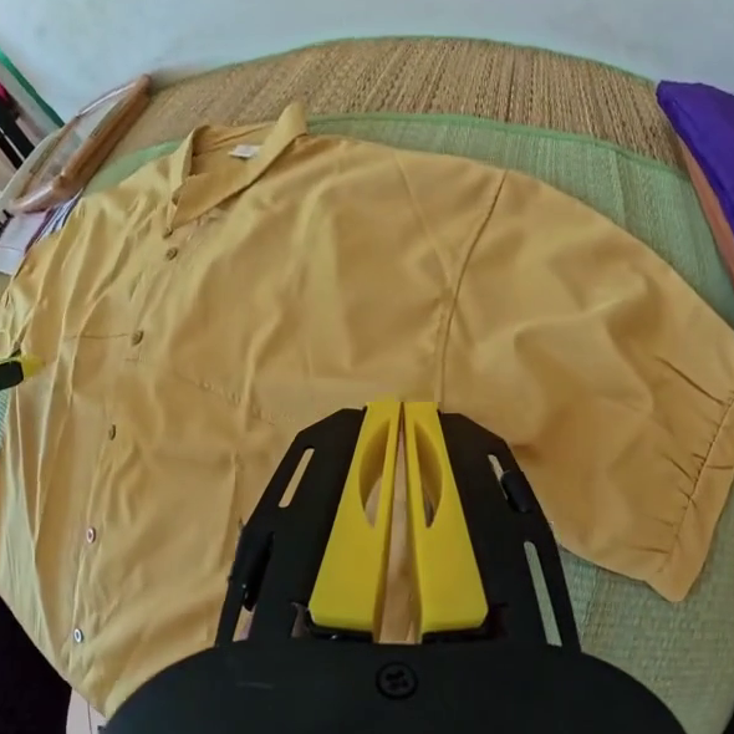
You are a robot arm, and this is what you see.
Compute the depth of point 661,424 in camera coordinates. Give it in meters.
Around 0.167 m

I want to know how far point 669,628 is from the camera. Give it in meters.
Around 0.123 m

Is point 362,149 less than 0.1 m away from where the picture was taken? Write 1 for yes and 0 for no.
0

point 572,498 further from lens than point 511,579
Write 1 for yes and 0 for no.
1

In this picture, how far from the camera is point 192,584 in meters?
Around 0.196 m

